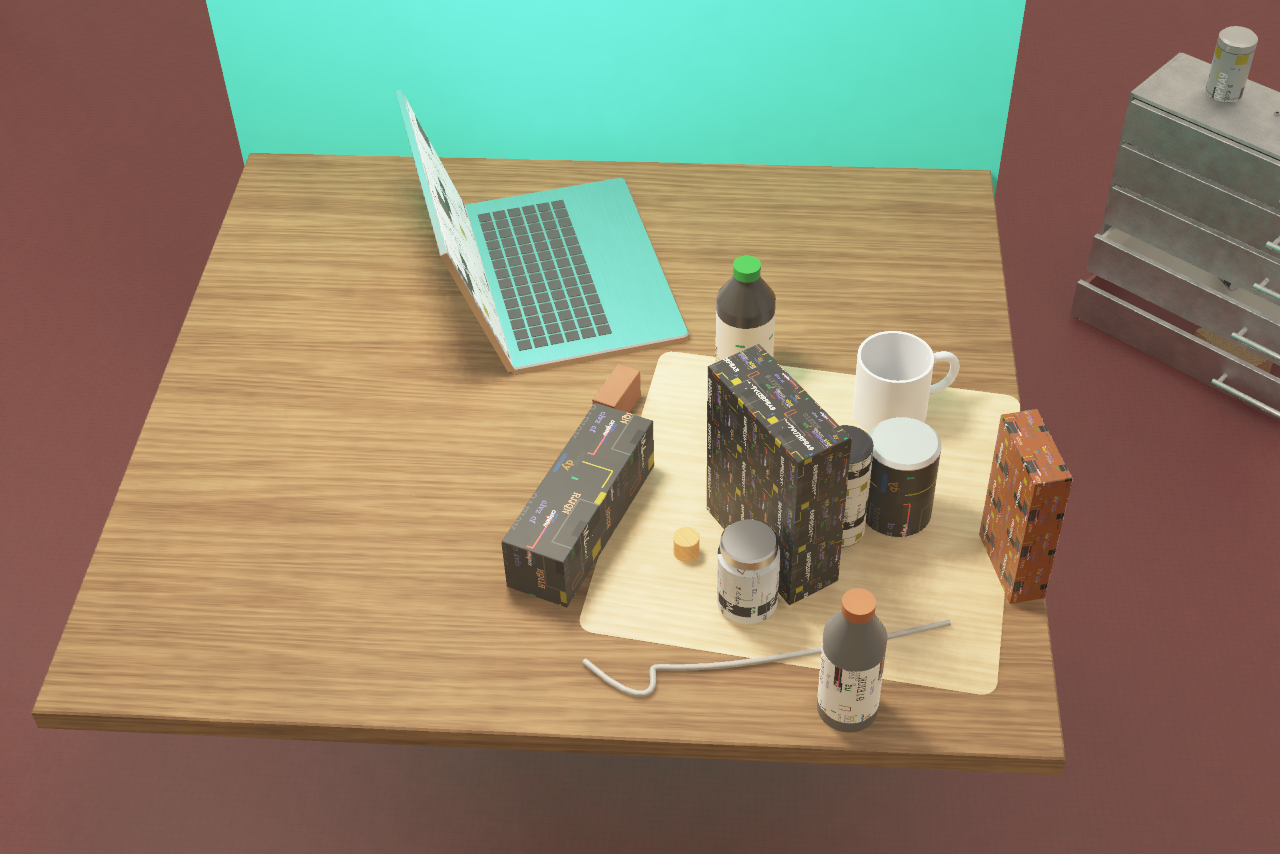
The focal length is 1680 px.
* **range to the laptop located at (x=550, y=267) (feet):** 7
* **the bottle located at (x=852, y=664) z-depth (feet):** 5
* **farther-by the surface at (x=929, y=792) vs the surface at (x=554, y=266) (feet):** 2
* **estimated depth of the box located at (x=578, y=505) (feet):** 6
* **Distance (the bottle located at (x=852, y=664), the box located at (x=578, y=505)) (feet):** 1
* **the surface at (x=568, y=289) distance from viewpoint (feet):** 7
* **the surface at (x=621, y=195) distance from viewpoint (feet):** 7
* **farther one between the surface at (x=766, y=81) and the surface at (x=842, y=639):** surface at (x=766, y=81)
